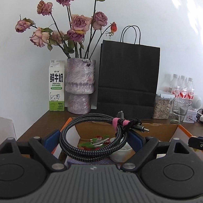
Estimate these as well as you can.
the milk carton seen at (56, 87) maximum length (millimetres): 234
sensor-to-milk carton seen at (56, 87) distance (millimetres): 524
